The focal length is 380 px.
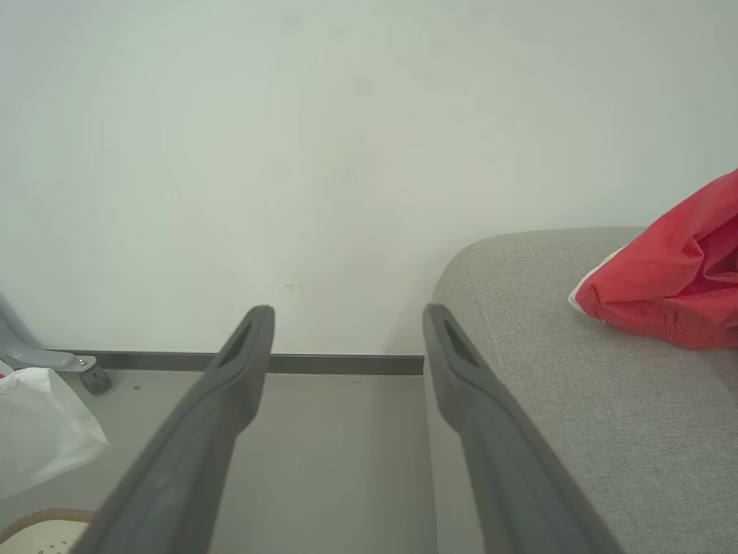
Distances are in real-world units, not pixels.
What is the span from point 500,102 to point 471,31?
0.293ft

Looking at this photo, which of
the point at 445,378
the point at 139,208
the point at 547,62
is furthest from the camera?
the point at 139,208

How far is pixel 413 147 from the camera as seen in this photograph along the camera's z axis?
53.5cm

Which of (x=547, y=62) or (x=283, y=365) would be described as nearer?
(x=547, y=62)

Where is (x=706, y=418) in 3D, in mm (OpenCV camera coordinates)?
(209, 87, 222)

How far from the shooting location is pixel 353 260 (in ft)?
2.089

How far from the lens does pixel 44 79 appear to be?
53.4 cm

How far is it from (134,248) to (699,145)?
0.872 meters

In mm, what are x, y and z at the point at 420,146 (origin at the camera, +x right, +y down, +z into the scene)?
(70, -178, 534)

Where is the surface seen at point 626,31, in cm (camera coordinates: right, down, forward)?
(29.6, -28.2, 44.3)

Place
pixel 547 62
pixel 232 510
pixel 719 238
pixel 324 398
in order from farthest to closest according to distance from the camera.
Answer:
pixel 324 398 > pixel 232 510 > pixel 547 62 > pixel 719 238

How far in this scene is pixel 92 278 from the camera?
27.91 inches

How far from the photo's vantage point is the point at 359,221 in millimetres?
598

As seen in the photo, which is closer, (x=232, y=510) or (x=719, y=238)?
(x=719, y=238)

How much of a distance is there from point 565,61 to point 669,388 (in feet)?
1.311

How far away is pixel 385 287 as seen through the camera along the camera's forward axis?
65.9 centimetres

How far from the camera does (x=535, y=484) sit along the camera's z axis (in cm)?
5.9

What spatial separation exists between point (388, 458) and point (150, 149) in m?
0.611

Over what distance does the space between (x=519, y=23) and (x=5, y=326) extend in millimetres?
1075

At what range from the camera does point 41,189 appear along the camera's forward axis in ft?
2.046

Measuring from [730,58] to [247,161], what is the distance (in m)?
0.623

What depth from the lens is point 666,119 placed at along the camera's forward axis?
0.483 metres
